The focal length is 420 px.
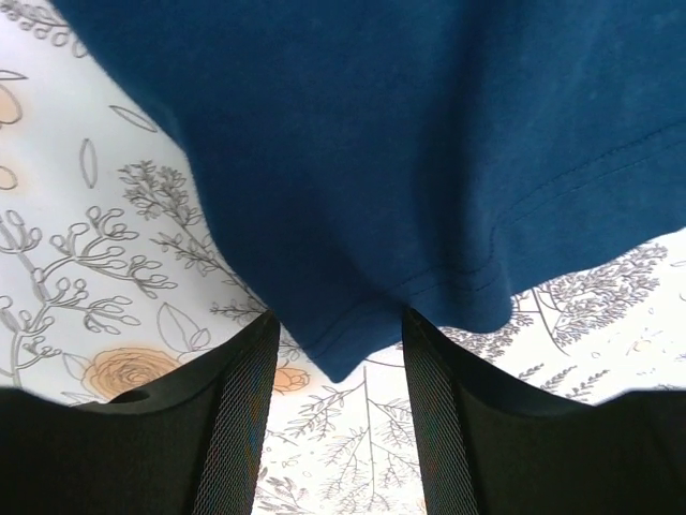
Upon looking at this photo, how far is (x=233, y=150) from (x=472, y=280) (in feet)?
0.28

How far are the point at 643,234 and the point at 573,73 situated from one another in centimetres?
7.1

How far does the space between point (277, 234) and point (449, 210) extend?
0.05 meters

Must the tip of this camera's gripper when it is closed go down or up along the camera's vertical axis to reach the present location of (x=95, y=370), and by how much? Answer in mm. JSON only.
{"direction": "down", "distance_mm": 22}

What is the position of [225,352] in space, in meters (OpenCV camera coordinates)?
(-0.028, 0.022, 0.102)

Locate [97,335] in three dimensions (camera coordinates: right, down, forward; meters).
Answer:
(-0.087, 0.026, 0.147)

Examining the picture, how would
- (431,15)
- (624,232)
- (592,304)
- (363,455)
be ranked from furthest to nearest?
1. (363,455)
2. (592,304)
3. (624,232)
4. (431,15)

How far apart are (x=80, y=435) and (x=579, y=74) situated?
0.12 m

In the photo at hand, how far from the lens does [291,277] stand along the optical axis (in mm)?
136

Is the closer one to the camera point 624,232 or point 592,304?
point 624,232

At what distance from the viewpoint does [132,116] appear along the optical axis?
0.10m

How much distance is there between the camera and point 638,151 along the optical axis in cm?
12.3

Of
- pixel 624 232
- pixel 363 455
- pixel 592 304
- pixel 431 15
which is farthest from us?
pixel 363 455

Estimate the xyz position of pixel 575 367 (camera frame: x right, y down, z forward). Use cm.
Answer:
(10.8, 4.9, 19.4)

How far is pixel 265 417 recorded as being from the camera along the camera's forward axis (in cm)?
12.0

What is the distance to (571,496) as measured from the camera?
0.144 feet

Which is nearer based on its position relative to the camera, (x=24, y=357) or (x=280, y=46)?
(x=280, y=46)

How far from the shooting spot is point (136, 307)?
141mm

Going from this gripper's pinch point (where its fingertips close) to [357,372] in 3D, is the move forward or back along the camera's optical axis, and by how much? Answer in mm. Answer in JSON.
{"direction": "forward", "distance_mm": 29}

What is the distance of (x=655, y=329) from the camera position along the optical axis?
0.601 ft

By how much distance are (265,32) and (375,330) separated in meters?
0.10

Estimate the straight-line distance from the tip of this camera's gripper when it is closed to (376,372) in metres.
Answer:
0.04

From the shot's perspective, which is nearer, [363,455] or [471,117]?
[471,117]

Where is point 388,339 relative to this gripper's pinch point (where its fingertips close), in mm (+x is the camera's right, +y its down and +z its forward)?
(19, 10, 12)

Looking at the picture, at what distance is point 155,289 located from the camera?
0.14 meters

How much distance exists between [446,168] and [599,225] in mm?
61

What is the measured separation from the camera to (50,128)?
0.334 ft
